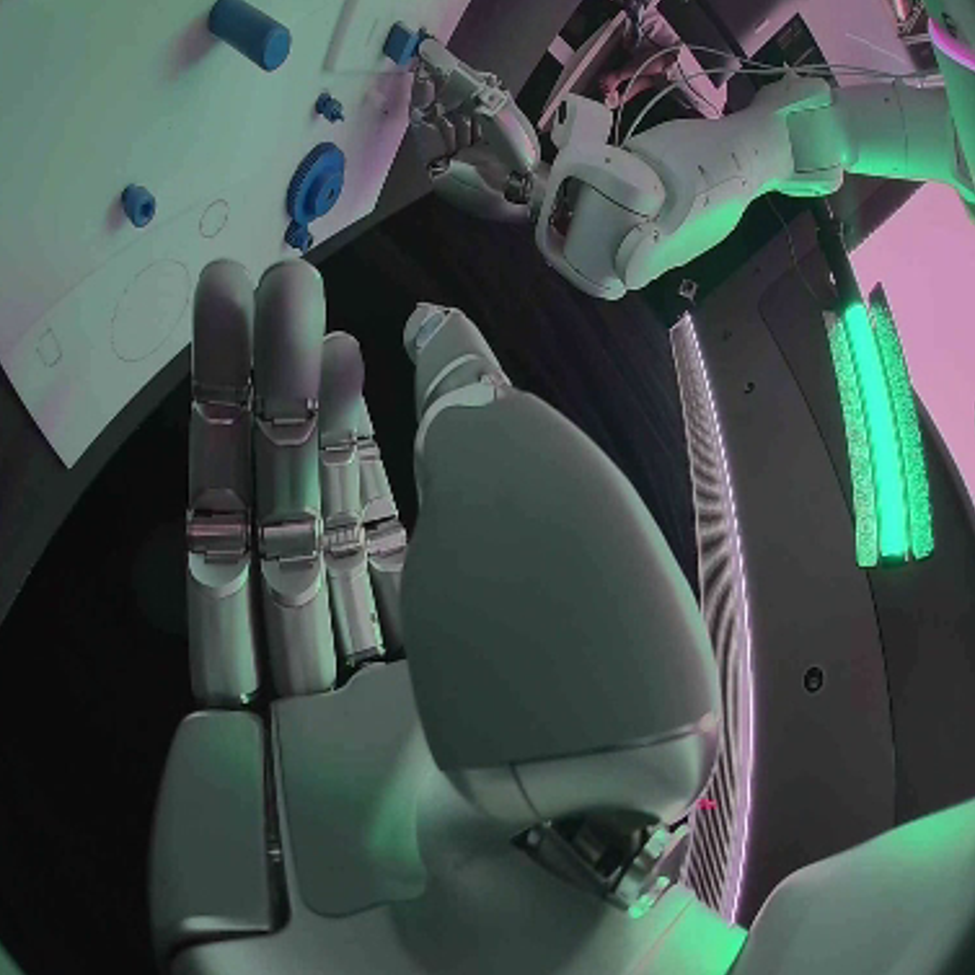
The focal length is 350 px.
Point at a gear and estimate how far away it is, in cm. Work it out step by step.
Location: (311, 182)
Edge pixels: (287, 242), (335, 147)
Apparent span = sqrt((335 - 287)^2 + (242 - 147)^2) = 106 px
Physical span ≈ 7.9 cm
Distance = focal length * physical span / apparent span = 350 * 7.9 / 106 = 26.1 cm
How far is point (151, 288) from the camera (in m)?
0.16
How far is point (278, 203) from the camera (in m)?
0.23
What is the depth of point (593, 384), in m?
1.49
